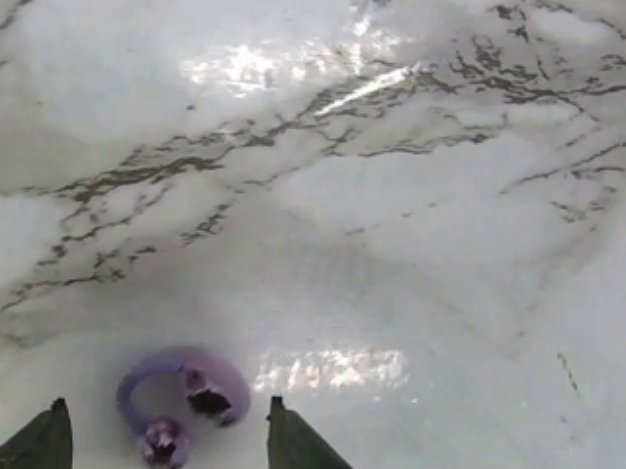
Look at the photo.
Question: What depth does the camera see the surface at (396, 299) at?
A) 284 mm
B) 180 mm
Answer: B) 180 mm

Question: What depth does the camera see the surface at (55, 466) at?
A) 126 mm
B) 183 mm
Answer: A) 126 mm

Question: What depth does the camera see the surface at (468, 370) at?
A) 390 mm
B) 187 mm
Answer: B) 187 mm

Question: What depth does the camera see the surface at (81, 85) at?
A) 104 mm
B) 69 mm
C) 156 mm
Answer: C) 156 mm

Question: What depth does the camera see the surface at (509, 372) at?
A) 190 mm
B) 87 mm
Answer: A) 190 mm

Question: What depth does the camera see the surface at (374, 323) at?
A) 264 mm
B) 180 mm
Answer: B) 180 mm

